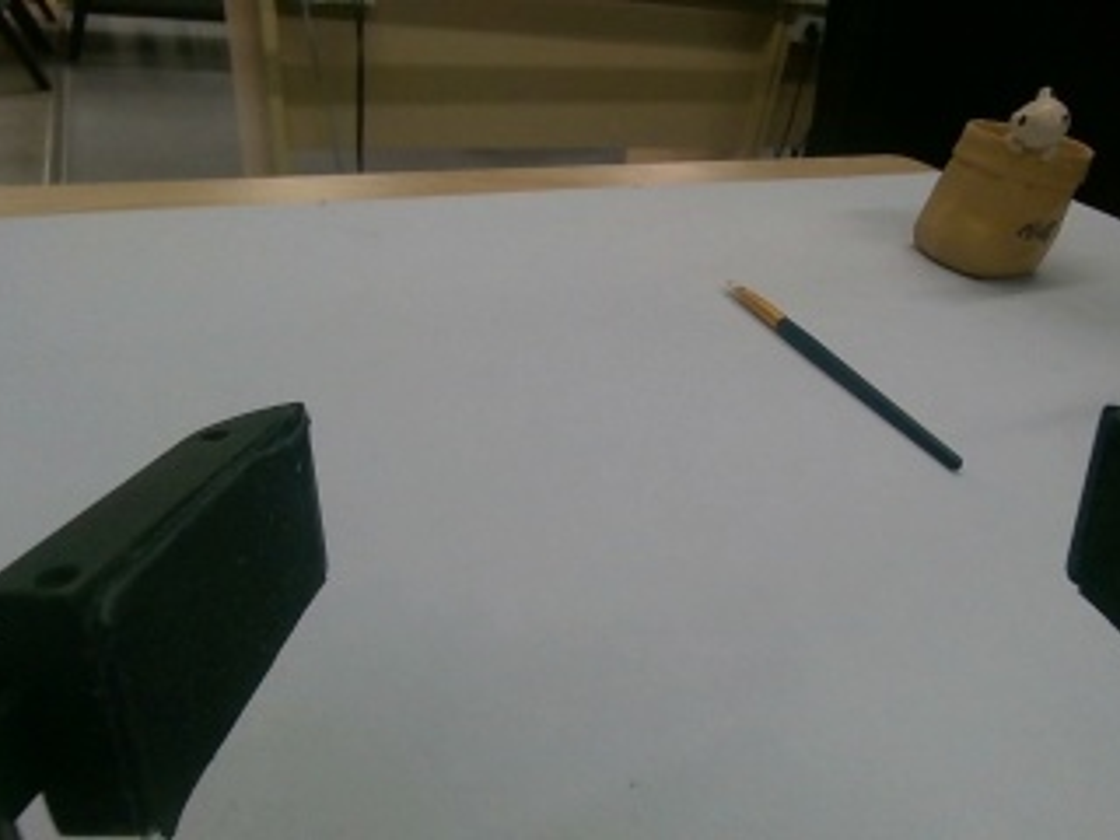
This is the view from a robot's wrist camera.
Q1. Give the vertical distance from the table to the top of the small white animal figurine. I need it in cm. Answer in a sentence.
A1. The top of the small white animal figurine is 9.7 centimetres above the table.

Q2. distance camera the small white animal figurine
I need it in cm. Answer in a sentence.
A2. Looking through the camera, the small white animal figurine is about 40.2 centimetres away.

